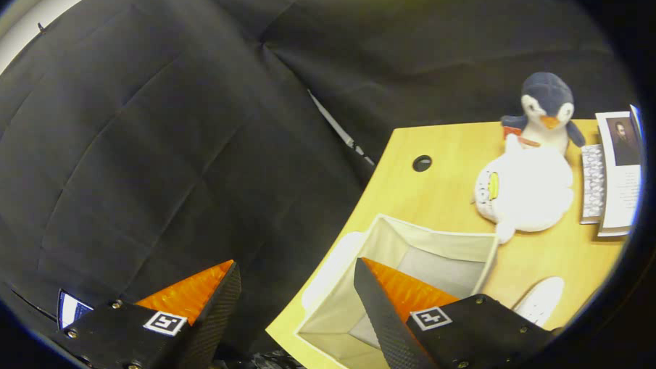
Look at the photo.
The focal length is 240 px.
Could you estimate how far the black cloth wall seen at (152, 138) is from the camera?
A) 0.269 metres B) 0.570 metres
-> B
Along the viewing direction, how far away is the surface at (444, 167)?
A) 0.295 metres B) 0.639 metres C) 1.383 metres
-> B
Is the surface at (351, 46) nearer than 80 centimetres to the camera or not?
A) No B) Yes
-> B
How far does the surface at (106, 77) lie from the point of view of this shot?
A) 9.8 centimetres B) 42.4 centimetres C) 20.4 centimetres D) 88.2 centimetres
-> B
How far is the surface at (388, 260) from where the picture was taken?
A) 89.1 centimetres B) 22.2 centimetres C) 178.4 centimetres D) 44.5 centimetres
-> D
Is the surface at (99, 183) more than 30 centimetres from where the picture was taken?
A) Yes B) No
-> A
